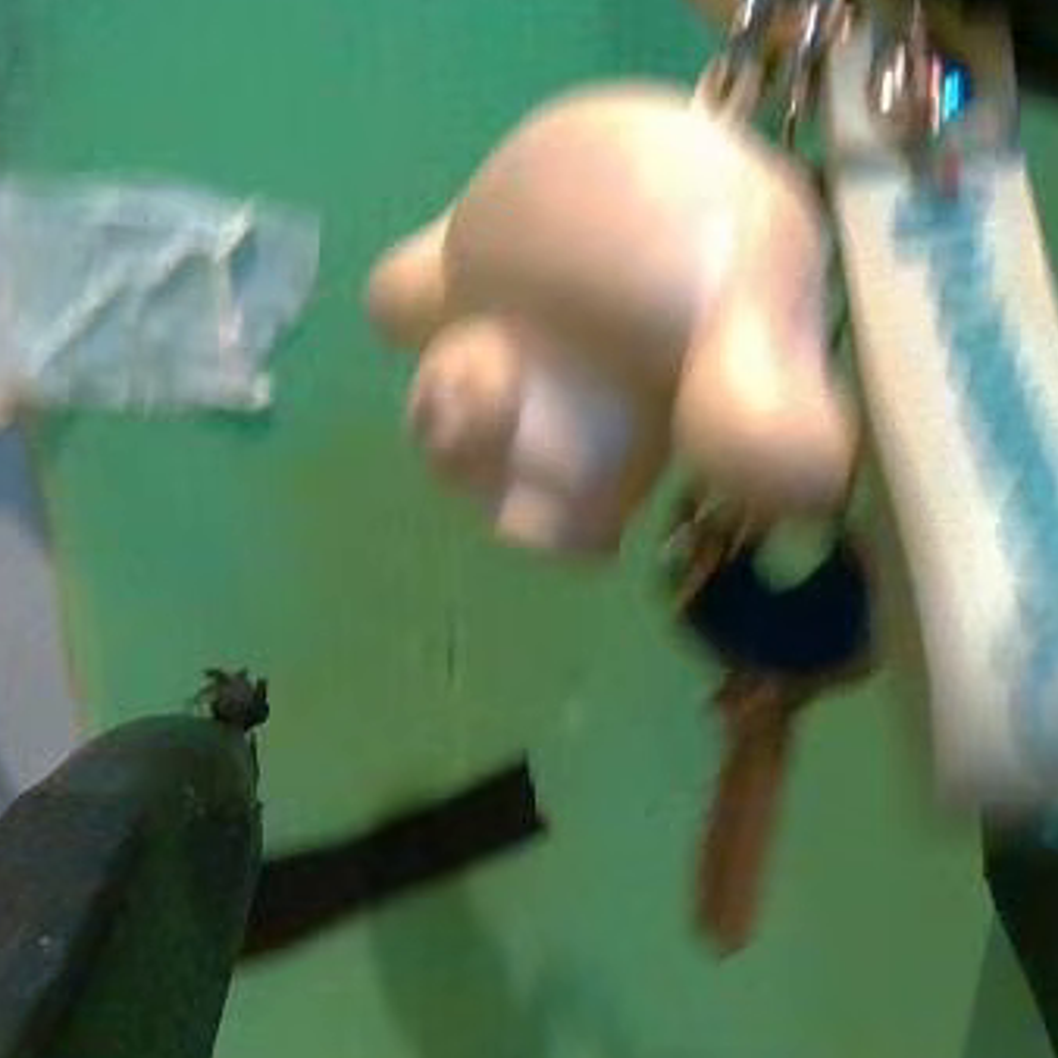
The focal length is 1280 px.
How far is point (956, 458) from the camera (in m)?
0.08
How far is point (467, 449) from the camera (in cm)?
10.3
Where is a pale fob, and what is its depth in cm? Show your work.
Position in the image: (615, 302)
Opposite edges: (569, 94), (638, 507)
Size in the image = √((638 - 569)² + (507 - 94)²) = 419 px
Real size ≈ 3.2 cm
Distance = focal length × real size / size in the image = 1280 × 3.2 / 419 = 9.8 cm
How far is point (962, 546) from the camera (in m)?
0.08
